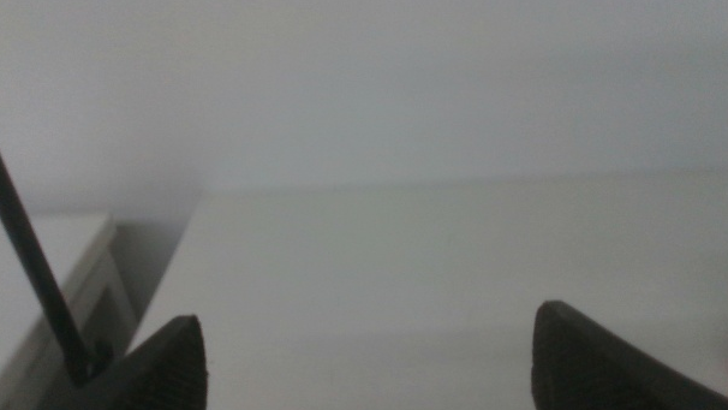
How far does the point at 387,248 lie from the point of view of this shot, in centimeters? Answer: 56.8 centimetres.
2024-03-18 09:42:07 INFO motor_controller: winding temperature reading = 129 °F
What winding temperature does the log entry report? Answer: The log entry reports a winding temperature of 129 °F.
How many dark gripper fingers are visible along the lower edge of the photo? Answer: Two gripper fingers
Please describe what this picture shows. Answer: The picture shows a blurry, dim view of a plain, pale surface in front of a light wall, with dark shapes at the lower edge and a pale, box-like structure on the left.
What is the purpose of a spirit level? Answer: A spirit level is used to check whether a surface is horizontal or vertical.
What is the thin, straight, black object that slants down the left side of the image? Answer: A dark rod
